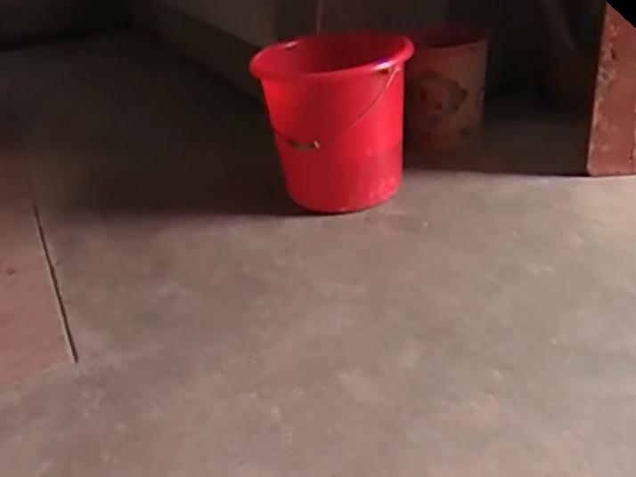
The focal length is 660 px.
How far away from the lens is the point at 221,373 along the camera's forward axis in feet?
3.649

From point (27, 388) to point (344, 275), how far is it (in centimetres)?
61.7

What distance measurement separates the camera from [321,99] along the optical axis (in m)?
1.402

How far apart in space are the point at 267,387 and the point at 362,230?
1.744 feet

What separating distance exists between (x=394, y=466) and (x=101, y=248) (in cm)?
91.8

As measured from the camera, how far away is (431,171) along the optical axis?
178.5cm

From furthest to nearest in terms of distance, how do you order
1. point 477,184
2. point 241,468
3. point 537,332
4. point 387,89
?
point 477,184 → point 387,89 → point 537,332 → point 241,468

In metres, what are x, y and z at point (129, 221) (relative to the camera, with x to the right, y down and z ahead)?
(-0.489, -0.045, 1.714)

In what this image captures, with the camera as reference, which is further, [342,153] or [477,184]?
[477,184]

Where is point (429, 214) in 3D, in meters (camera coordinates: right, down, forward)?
(0.257, -0.054, 1.517)

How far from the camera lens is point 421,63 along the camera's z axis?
5.395ft

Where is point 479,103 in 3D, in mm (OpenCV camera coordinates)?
(424, -354, 1733)

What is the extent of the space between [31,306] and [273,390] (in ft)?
1.838

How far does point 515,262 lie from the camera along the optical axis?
1296mm

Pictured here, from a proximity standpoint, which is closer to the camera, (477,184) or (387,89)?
(387,89)

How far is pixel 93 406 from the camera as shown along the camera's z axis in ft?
3.492

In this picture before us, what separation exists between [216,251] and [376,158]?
0.416 metres

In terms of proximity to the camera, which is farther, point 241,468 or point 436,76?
point 436,76

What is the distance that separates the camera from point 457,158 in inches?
69.61

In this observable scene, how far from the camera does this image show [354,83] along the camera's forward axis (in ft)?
4.557

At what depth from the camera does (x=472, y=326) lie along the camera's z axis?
1.149 meters

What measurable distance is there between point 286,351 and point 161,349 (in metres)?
0.229

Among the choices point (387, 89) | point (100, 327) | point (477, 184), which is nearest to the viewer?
point (100, 327)
